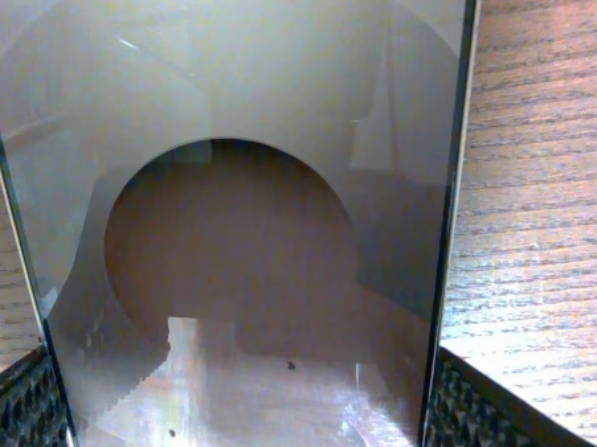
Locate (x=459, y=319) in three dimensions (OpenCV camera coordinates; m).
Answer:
(0.034, 0.020, 0.096)

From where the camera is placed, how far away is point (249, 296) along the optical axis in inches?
3.16

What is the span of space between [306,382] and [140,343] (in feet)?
0.111

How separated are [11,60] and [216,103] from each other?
3.2cm

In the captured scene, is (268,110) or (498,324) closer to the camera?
(268,110)

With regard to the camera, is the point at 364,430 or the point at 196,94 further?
the point at 364,430

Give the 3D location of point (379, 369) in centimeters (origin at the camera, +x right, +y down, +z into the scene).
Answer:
(1.6, 2.9, 8.7)

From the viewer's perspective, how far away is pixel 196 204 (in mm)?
74

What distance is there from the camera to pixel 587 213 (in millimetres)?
89

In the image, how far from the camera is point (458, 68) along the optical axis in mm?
68

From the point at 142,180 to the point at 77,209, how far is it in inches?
0.50

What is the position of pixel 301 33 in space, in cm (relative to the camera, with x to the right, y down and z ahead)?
(0.0, -2.8, 6.4)

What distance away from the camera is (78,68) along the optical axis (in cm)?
6.3

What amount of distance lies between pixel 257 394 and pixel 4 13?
0.262 feet

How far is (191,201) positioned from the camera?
0.073m

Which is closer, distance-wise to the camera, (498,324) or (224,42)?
(224,42)

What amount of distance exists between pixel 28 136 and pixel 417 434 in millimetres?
94

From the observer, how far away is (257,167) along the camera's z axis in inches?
2.84

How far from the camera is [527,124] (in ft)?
0.268

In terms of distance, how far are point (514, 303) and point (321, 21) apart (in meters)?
0.070

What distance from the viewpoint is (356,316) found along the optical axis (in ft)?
0.272
